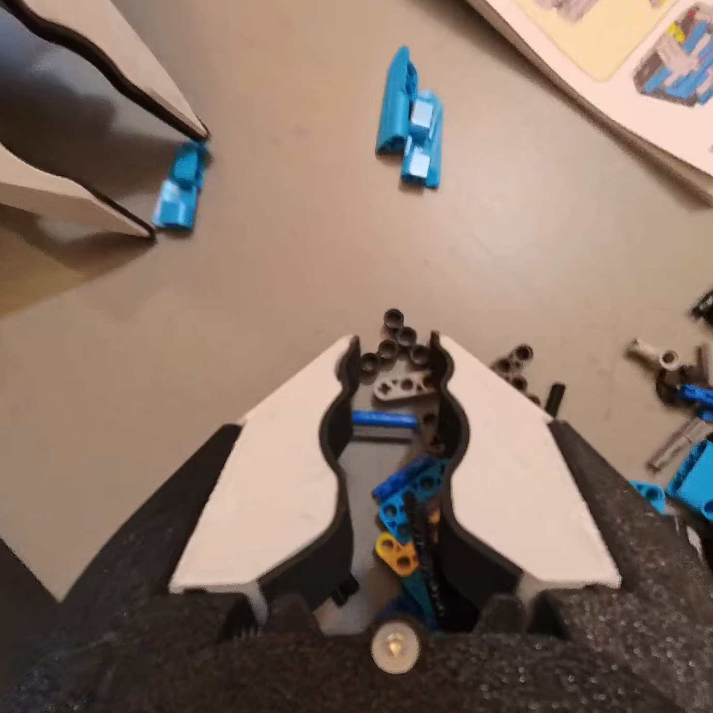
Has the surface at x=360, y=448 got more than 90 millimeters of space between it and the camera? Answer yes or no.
Yes.
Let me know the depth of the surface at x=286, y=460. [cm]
8 centimeters.
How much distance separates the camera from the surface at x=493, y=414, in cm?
9 centimeters.
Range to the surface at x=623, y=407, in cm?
14 centimeters.
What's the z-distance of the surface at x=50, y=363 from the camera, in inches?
7 inches.
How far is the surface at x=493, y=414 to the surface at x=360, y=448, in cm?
7 centimeters.
